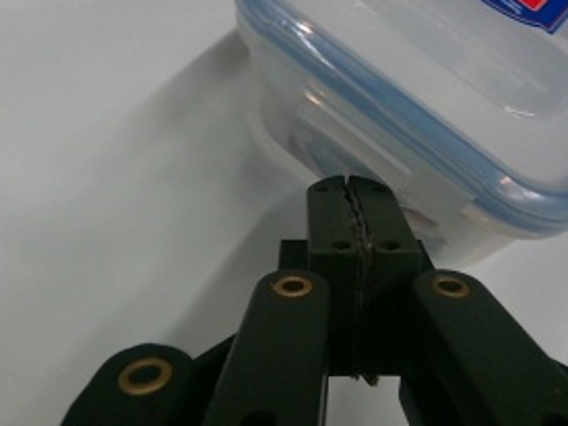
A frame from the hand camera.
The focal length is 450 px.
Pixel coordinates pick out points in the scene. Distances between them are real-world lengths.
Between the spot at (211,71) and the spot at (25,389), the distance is 10 cm.
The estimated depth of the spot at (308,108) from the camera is 10 cm.
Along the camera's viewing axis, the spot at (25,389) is 10 cm out.
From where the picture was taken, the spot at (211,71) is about 14 cm away.
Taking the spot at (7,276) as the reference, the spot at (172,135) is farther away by 2 cm.
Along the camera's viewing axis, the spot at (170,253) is 12 cm out.
